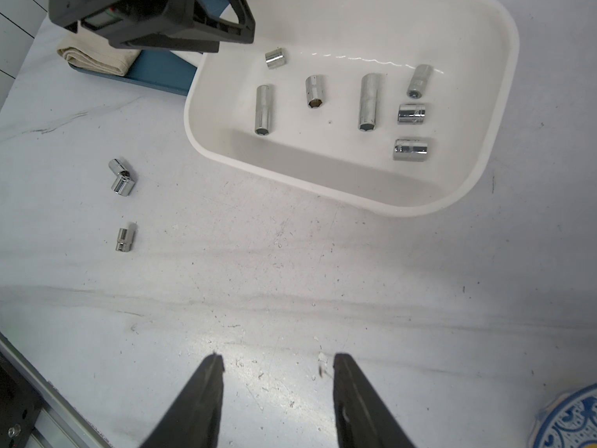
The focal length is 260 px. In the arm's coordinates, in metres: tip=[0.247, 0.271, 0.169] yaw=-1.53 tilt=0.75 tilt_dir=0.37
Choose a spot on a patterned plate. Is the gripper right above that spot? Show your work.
Patterned plate: pixel (586, 432)
Going straight down, the gripper lands at: (329, 321)
Offset right in the image ~ 0.165 m
Offset up in the image ~ -0.057 m
Image right, in the arm's axes = (cos(yaw), sin(yaw)) = (cos(-1.53), sin(-1.53)) = (0.041, -0.999)
Image up, in the arm's axes = (-sin(yaw), cos(yaw)) = (0.999, 0.041)
Move = offset right * image right + offset up * image up = 0.165 * (0.041, -0.999) + (-0.057) * (0.999, 0.041) = (-0.050, -0.167) m
Target = tip + move = (0.247, 0.271) + (-0.050, -0.167) = (0.197, 0.104) m
Distance to move = sqrt((-0.050)**2 + (-0.167)**2) = 0.174 m
Lined up (within 0.02 m)? 0.174 >= 0.02, so no
